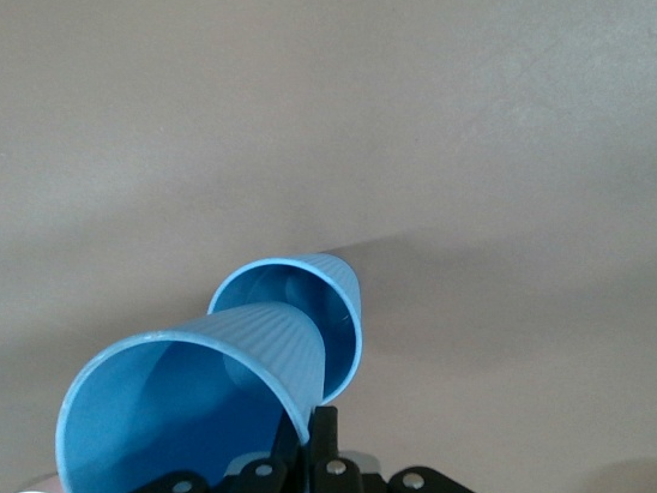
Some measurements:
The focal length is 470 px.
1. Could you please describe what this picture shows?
Two ribbed blue cups are seen close together over a plain greyish surface, with a black gripper at the bottom edge.
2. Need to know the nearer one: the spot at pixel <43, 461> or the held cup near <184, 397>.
The held cup near <184, 397>
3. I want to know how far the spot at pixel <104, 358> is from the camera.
14.3 cm
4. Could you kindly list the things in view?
Two blue cups, black gripper fingers, greyish surface
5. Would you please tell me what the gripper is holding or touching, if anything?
The gripper is holding the nearer blue cup by its rim.
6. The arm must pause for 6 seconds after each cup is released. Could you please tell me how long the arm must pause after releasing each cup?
The arm must pause for 6 seconds.
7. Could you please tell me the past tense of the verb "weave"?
Wove
